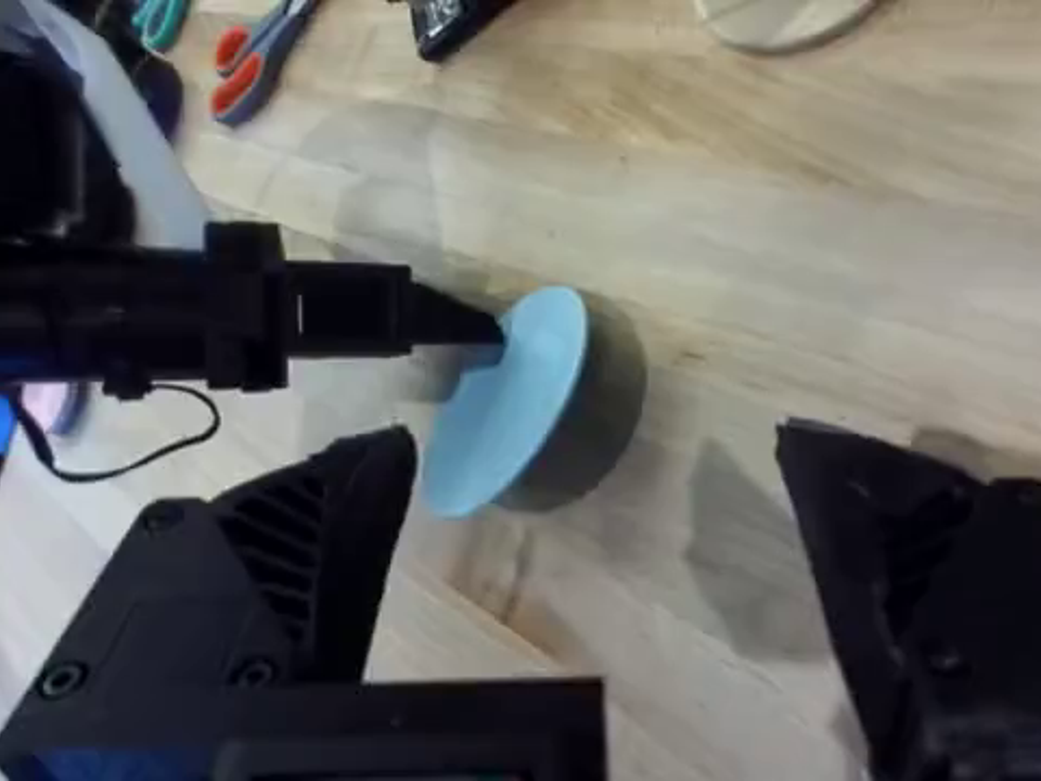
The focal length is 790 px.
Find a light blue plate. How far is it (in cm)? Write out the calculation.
Pixel: (506, 404)
Edge pixels: (438, 512), (575, 294)
Size in pixels = √((575 − 438)² + (512 − 294)²) = 257 px
True size ≈ 11.0 cm
Depth = focal length × true size / size in pixels = 790 × 11.0 / 257 = 33.8 cm
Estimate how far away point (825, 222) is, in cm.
30.8
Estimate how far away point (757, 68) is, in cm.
33.7
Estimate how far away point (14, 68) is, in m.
0.291
